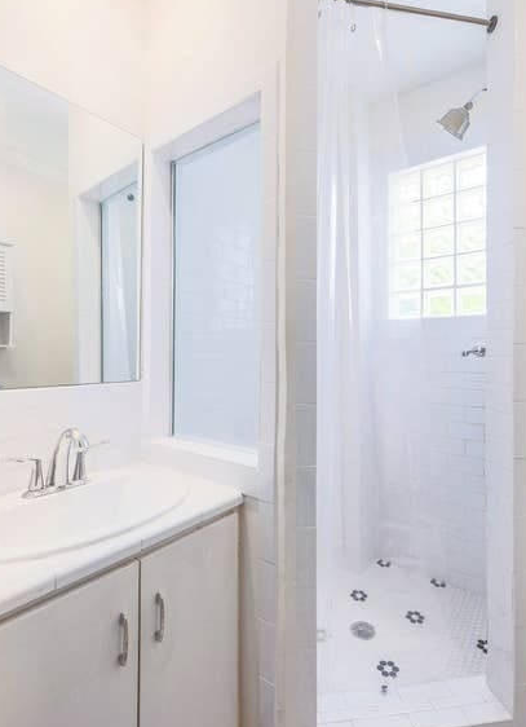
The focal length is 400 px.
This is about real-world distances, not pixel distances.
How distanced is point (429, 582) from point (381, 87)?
6.45 feet

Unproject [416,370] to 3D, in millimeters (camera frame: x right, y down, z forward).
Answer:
(576, 30, 1444)

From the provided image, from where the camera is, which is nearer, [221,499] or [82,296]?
[221,499]

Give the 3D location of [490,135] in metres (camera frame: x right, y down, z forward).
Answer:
(0.73, -0.72, 1.27)

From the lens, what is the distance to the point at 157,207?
158 cm

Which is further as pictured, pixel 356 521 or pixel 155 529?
pixel 356 521

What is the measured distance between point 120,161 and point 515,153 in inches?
51.7

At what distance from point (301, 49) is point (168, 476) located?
1304 mm

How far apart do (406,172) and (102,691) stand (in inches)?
67.4

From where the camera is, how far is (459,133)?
1465mm

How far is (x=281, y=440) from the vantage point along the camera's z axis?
1.07m

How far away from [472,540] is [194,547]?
1.34 meters

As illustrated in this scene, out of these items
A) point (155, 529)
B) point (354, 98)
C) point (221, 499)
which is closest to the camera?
point (155, 529)

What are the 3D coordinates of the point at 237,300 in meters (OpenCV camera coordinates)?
(-0.09, -0.22, 1.43)

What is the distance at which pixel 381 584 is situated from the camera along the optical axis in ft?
5.43

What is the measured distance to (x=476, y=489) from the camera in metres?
1.68

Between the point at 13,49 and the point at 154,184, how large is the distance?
0.51 m

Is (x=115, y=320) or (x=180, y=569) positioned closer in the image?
(x=180, y=569)

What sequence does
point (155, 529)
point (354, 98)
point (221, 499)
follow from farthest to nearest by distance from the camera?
point (354, 98) > point (221, 499) > point (155, 529)

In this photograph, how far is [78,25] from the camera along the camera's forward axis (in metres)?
1.42

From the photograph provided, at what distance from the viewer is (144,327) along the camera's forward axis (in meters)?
1.57

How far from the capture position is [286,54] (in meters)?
1.11

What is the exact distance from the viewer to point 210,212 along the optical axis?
1.54m
